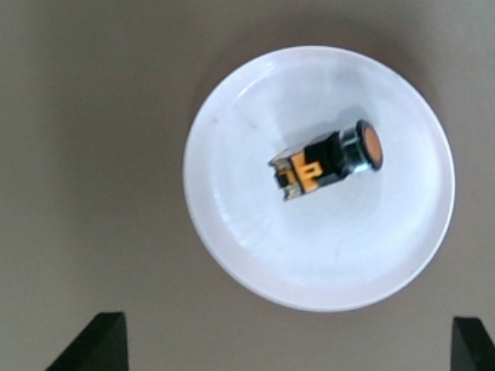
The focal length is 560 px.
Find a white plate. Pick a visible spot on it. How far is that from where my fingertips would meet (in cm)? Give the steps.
Where the fingertips would meet: pixel (294, 330), depth ≈ 16.4 cm
White plate: pixel (335, 248), depth ≈ 39.7 cm
Forward = object depth - fingertip depth = 39.7 - 16.4 = 23.3 cm
Right of the fingertips ≈ 1.4 cm
Down from the fingertips ≈ 2.6 cm
Total distance = √(forward² + right² + down²) = √(23.3² + 1.4² + 2.6²) = 23.5 cm
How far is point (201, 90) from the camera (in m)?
0.391
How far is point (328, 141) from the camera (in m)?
0.353
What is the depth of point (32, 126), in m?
0.415
